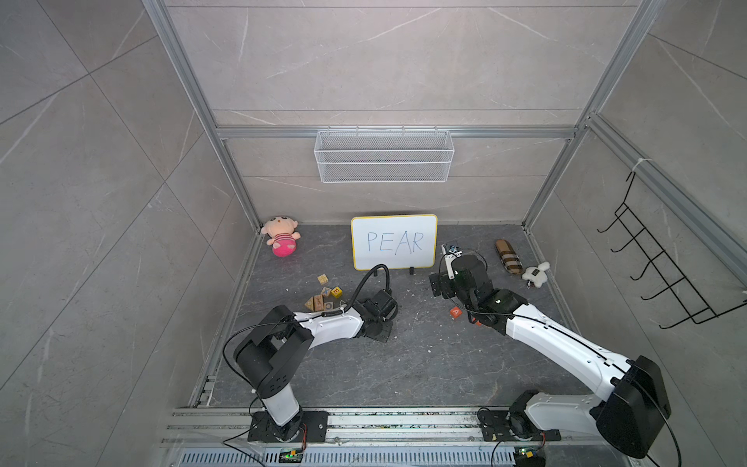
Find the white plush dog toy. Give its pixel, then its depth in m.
(536, 276), 1.025 m
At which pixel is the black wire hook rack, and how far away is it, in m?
(698, 310), 0.595 m
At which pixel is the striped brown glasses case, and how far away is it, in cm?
(509, 259), 107.9 cm
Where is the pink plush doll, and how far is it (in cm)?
(281, 230), 111.6 cm
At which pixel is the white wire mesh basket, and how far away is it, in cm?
(336, 162), 95.6 cm
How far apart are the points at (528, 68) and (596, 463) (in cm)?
105.5
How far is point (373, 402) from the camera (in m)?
0.797
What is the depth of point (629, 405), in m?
0.390
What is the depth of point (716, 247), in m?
0.552
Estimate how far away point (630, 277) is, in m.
0.725
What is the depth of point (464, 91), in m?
0.850
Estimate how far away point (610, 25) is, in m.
0.737
